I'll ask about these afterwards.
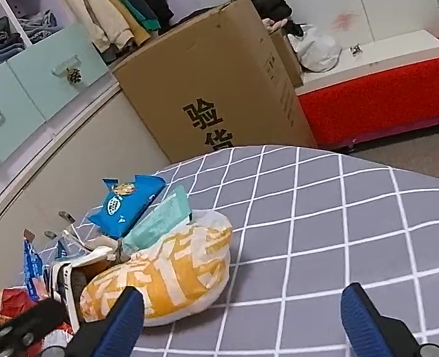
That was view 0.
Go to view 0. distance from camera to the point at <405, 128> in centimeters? 121.8
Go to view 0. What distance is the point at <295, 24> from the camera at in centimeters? 129.3
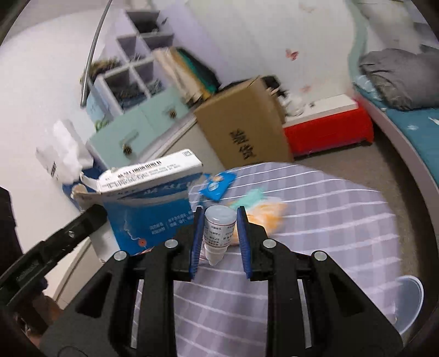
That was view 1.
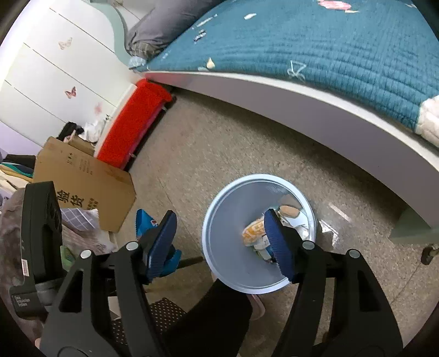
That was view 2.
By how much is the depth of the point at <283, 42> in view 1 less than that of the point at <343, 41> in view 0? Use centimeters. 30.0
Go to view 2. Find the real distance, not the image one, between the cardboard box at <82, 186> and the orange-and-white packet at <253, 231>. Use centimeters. 111.2
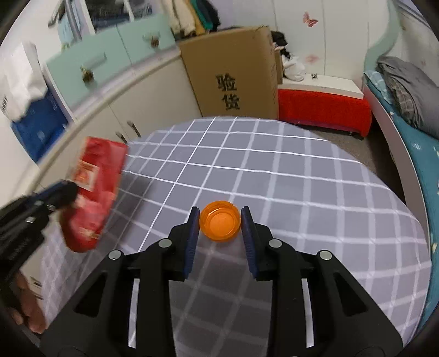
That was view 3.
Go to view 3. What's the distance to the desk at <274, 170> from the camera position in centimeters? 18.4
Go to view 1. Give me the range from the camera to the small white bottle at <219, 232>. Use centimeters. 11.9
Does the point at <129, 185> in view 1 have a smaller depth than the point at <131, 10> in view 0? Yes.
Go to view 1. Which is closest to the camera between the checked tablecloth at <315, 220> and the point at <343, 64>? checked tablecloth at <315, 220>
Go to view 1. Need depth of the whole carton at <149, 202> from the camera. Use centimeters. 14.5
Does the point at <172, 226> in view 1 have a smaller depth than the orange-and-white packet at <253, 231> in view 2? Yes.
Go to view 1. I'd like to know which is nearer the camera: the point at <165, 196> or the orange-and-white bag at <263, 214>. point at <165, 196>
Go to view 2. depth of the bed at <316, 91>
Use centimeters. 17.7
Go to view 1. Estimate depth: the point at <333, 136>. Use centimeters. 113.9
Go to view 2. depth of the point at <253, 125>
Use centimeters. 75.2
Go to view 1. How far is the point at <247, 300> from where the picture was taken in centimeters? 17.4
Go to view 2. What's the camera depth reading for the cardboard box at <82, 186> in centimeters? 86.7
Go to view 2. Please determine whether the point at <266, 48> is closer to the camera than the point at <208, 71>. Yes.
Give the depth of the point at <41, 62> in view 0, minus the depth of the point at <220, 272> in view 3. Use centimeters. 76.1
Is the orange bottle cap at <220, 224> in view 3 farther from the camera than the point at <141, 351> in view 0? No.
